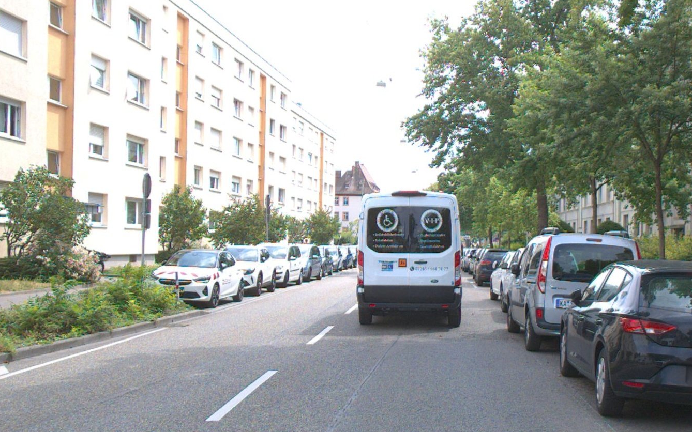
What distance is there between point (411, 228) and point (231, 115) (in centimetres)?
4831

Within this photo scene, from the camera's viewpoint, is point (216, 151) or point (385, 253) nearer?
point (385, 253)

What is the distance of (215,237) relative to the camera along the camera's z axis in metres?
54.2

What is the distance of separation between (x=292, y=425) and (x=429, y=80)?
48112 millimetres

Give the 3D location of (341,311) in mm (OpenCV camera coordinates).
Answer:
(-96, 2140, 19621)

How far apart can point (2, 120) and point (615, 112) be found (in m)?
20.7

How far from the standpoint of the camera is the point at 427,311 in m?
15.9

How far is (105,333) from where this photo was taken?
14510 millimetres

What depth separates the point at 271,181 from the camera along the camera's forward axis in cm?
7327

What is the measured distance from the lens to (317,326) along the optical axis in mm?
15698

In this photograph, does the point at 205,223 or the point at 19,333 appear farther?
the point at 205,223

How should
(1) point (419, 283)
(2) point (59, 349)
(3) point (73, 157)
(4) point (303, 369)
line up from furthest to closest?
(3) point (73, 157)
(1) point (419, 283)
(2) point (59, 349)
(4) point (303, 369)

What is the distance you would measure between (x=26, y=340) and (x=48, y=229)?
1570 centimetres

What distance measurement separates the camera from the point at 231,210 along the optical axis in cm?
5553

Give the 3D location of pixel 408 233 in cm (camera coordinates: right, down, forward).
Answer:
(112, 30, 1500)

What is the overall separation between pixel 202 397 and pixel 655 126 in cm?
1941

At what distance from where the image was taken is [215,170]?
58529 mm

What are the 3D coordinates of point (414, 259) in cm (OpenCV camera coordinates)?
(121, 74, 1481)

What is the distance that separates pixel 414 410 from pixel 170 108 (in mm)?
44977

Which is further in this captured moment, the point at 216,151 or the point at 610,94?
the point at 216,151

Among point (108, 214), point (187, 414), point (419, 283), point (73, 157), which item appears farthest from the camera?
point (108, 214)

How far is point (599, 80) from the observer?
22873 millimetres

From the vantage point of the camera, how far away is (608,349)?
25.6 ft
